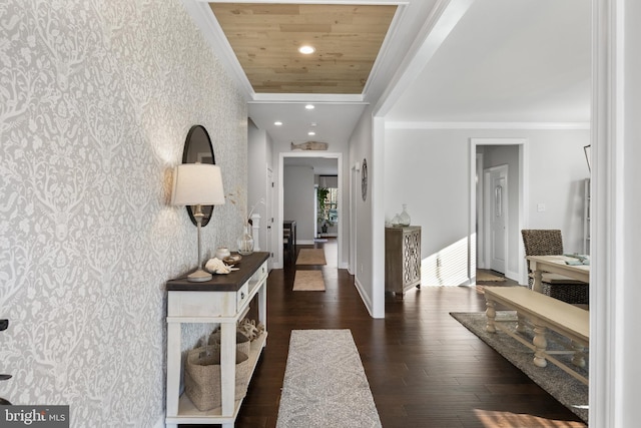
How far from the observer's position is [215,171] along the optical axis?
1.97 meters

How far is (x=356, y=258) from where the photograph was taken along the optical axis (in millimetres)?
5832

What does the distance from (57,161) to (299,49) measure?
2329mm

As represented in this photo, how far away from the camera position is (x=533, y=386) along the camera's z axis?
246 cm

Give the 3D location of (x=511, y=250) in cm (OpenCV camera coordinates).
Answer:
(319, 60, 606)

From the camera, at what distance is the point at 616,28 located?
0.75 meters

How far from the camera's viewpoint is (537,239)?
4199 mm

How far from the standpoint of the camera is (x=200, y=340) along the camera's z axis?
8.19 ft

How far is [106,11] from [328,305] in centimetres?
374

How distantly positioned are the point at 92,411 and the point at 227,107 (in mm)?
2566

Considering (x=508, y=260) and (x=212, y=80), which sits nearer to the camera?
(x=212, y=80)

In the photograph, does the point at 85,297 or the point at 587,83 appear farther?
the point at 587,83

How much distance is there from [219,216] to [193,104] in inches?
38.4

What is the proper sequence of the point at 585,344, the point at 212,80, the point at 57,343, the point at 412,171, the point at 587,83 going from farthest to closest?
the point at 412,171 > the point at 587,83 > the point at 212,80 > the point at 585,344 > the point at 57,343

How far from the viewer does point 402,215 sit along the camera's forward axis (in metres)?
5.30

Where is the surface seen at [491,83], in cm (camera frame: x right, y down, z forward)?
(183, -139, 388)

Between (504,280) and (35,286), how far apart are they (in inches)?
246

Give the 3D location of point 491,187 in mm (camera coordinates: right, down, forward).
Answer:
(3196, -487, 6781)

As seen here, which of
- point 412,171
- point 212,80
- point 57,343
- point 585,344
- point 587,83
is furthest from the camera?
point 412,171

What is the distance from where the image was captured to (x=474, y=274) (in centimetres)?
560

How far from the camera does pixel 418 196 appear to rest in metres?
5.62

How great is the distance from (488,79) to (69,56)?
3746 mm

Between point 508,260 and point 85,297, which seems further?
point 508,260
